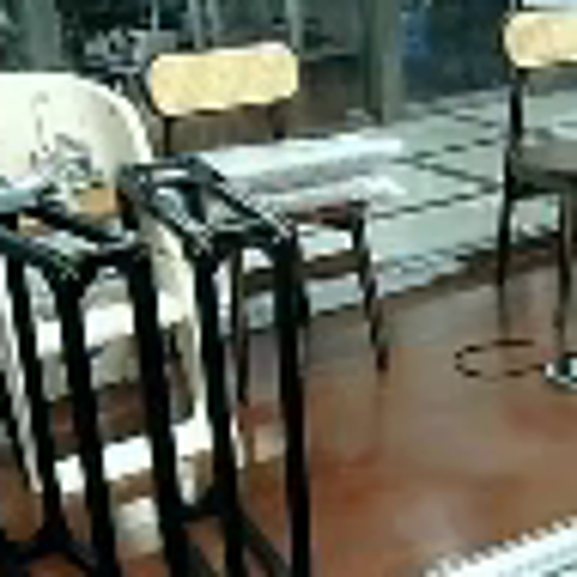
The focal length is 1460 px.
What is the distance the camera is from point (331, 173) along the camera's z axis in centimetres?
287.8

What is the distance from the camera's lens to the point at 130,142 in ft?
8.81

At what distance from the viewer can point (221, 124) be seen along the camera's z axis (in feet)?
9.96

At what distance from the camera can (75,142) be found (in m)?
2.68

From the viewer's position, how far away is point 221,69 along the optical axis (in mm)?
2951

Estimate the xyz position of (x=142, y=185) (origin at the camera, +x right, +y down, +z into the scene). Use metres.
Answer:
(-0.219, -0.154, 2.225)

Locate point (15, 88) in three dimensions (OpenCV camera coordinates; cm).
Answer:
(-48.8, -35.5, 266.4)

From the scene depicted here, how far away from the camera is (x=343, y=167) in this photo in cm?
289.4

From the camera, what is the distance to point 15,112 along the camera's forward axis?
2.65m

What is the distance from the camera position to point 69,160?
267.1 cm

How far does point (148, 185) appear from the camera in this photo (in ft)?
7.31
